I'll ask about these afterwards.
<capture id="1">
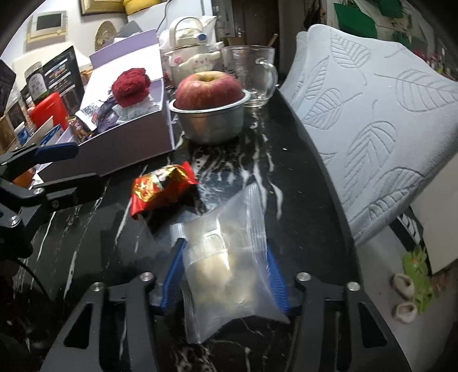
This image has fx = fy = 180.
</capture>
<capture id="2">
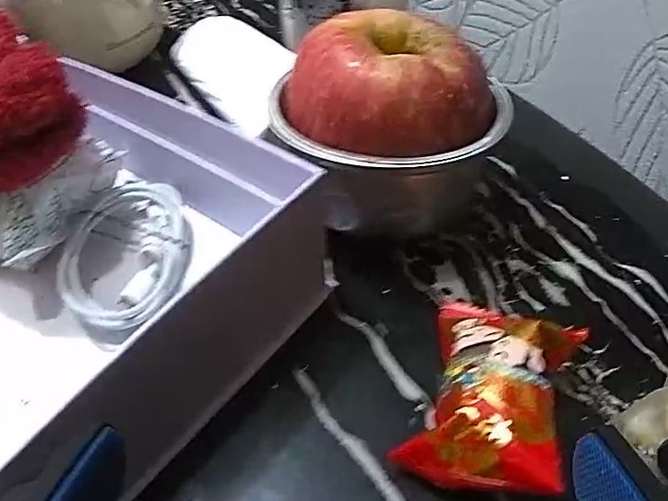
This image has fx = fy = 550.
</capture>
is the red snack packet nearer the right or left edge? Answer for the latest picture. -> Right.
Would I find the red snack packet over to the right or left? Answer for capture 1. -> Left.
